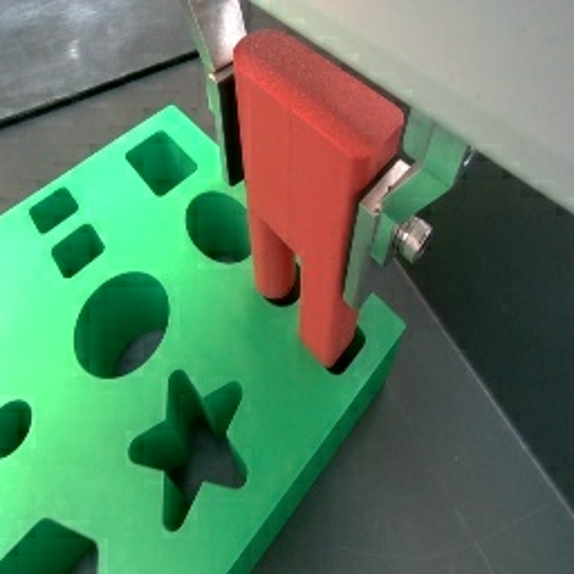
Depth estimate for the spot at (16,424), please. I need it in inches.

7.2 inches.

Depth estimate for the spot at (411,321), please. I need it in inches.

9.6 inches.

Depth estimate for the spot at (447,88), please. I need it in inches.

2.7 inches.

Depth estimate for the spot at (137,341), please. I need it in inches.

9.5 inches.

Depth estimate for the spot at (501,364), please. I need it in inches.

8.3 inches.

Depth estimate for the spot at (554,539), please. I need it in inches.

7.2 inches.

Depth to the spot at (290,433), please. I need it in inches.

6.4 inches.

How far does the spot at (290,433) sit from the spot at (411,321)? I need it in inches.

4.9 inches.

